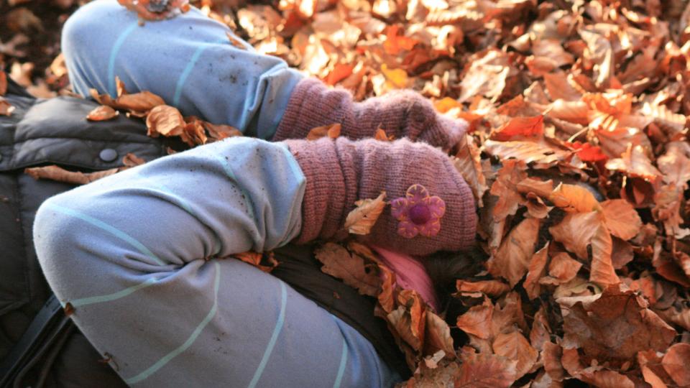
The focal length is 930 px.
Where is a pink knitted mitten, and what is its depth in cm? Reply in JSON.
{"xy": [366, 116], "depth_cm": 80.9}
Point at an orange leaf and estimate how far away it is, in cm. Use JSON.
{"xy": [515, 252], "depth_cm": 75.0}
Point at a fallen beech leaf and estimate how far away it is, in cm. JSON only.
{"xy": [614, 327], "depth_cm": 68.8}
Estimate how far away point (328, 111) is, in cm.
80.3
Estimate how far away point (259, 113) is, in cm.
80.7
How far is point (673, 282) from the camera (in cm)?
76.2
